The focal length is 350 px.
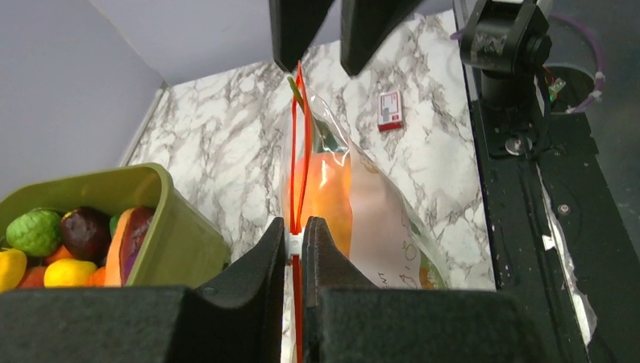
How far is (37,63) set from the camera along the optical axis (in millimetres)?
656

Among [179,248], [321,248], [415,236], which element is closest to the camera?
[321,248]

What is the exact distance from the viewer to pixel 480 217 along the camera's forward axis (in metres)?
0.416

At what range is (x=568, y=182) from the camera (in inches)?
15.66

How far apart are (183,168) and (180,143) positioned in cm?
8.0

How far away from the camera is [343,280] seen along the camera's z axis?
0.082m

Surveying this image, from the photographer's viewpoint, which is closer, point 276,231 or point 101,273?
point 276,231

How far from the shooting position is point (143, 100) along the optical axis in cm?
88.6

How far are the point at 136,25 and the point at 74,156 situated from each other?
343 millimetres

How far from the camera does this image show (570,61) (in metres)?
0.488

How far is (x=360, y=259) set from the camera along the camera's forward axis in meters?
0.166

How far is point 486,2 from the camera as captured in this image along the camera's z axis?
0.387 meters

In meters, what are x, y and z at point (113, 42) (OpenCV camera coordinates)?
(-0.492, -0.331, 0.817)

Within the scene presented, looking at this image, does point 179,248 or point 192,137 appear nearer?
point 179,248

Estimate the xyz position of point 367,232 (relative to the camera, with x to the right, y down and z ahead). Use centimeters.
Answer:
(2.3, 2.5, 17.2)

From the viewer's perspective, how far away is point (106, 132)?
78.0 centimetres

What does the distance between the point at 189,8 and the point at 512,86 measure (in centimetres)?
67.2

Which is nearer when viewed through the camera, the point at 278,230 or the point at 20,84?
the point at 278,230

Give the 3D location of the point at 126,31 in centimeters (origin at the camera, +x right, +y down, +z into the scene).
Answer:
(-47.0, -36.2, 83.3)

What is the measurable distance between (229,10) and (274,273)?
798mm

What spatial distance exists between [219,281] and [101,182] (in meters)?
0.500

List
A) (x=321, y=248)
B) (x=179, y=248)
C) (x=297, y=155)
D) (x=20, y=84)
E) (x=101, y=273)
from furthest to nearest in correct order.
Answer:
(x=20, y=84)
(x=101, y=273)
(x=179, y=248)
(x=297, y=155)
(x=321, y=248)

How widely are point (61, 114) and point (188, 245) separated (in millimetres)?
497
